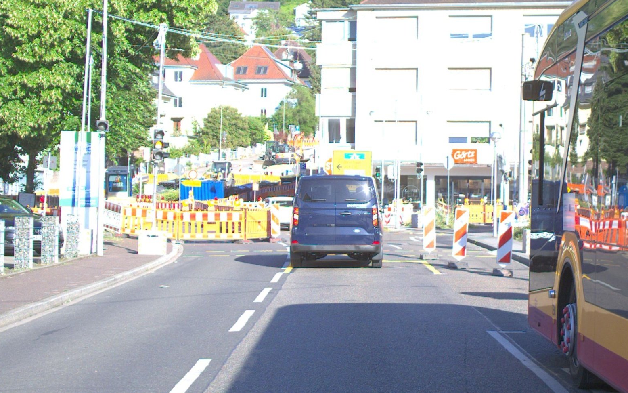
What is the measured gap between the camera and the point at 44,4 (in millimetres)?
43174

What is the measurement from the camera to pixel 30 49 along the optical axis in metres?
43.7

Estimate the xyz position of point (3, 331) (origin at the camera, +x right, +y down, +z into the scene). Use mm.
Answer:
(-3695, 1598, 16509)

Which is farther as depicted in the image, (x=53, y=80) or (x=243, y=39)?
(x=53, y=80)

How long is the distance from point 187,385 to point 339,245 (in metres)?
17.2

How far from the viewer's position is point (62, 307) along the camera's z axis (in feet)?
65.4

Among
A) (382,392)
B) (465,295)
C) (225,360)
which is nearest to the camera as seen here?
(382,392)

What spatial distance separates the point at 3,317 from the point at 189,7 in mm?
29469

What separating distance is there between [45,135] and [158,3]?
10.8 m

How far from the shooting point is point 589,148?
469 inches

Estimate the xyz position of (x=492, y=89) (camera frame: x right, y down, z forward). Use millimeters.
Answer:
(10085, -5999, 78254)

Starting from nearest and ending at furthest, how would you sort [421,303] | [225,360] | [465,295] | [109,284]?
[225,360] < [421,303] < [465,295] < [109,284]

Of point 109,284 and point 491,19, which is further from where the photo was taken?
point 491,19

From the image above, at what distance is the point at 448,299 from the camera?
20632 millimetres

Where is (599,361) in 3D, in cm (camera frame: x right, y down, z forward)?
(210, 121, 1012)

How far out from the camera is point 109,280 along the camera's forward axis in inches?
965

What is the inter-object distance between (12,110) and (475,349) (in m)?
31.8

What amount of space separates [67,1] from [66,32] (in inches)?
37.8

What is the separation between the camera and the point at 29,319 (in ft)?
59.5

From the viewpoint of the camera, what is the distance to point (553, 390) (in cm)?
1097

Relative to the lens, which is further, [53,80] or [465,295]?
[53,80]

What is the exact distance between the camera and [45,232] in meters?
31.7

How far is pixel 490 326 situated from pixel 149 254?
18.4 metres
